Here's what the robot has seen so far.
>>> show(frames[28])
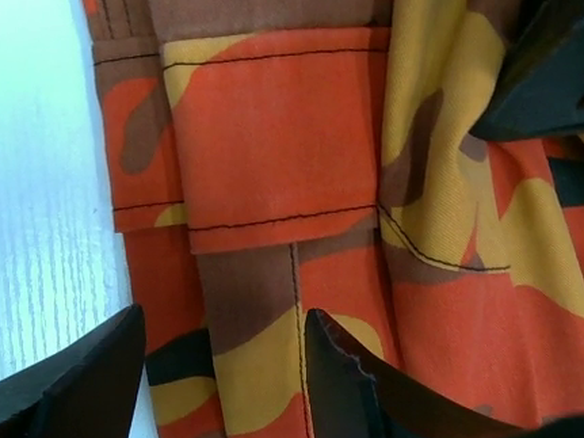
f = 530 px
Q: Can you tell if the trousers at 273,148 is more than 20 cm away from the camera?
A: No
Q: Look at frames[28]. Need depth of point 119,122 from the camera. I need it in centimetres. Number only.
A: 17.3
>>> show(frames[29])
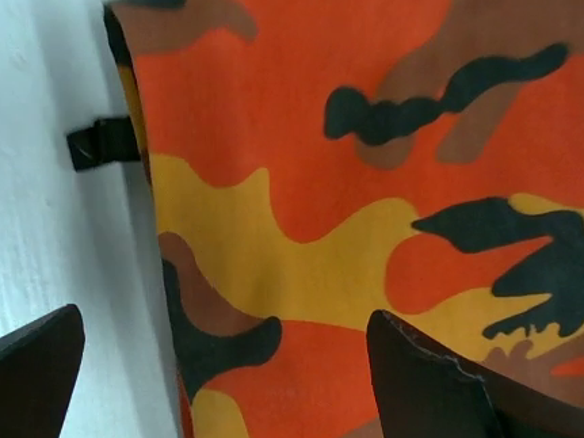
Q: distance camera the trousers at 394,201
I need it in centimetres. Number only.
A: 21.5
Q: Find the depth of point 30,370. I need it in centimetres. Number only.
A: 10.9
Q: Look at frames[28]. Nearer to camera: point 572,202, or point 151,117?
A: point 151,117
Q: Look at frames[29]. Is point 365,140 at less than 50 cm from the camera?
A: Yes
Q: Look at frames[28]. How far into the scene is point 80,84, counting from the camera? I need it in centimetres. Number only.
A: 17.7
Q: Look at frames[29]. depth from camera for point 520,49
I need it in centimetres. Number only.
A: 23.0
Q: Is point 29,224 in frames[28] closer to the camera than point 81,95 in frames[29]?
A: Yes
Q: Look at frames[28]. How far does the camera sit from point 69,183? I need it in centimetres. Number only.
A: 17.5
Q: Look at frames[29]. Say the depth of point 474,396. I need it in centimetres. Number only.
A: 8.8
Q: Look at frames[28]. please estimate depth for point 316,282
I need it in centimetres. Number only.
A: 17.2
